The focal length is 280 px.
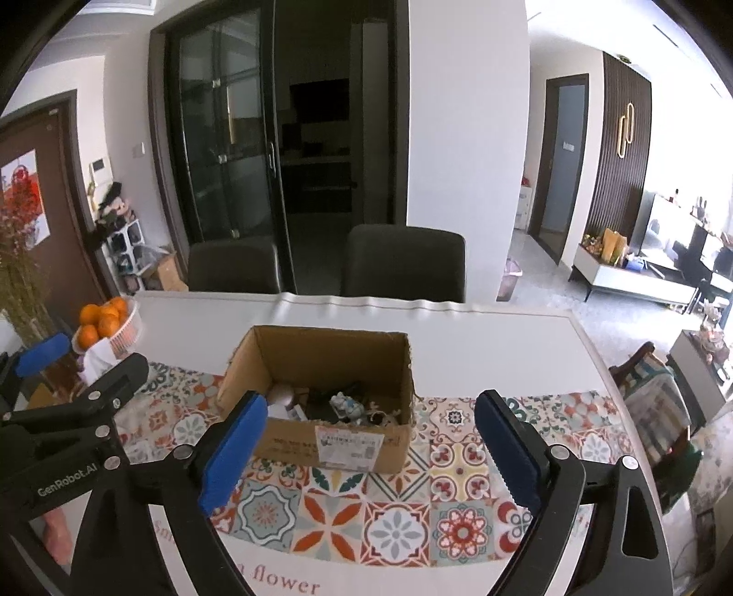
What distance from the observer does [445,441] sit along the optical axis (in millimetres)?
411

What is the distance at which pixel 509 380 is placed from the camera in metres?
0.502

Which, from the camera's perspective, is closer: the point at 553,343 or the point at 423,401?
the point at 423,401

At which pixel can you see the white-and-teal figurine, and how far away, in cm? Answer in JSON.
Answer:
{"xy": [345, 404], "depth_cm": 39.8}

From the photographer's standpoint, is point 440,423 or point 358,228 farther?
point 358,228

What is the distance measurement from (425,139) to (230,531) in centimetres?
151.0

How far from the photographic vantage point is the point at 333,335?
0.395 meters

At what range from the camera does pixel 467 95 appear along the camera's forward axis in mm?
971

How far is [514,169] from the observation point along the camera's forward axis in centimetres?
117.1

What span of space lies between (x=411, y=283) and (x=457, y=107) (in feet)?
3.084

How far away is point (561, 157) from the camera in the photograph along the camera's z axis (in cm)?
249.3

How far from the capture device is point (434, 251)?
2.693 ft

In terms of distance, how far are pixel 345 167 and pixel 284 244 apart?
1.823 meters

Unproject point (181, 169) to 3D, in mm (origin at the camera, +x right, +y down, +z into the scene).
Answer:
(-1232, -956, 1356)

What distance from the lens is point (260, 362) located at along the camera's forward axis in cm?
42.8

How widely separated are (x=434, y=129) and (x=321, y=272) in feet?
4.824

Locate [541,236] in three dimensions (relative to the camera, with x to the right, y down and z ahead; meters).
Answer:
(2.219, -1.033, 3.088)

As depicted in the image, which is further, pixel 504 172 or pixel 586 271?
pixel 586 271

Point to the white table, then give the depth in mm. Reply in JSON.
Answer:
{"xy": [481, 349], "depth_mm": 573}

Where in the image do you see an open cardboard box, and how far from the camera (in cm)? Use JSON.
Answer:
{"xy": [293, 437], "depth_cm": 30.7}
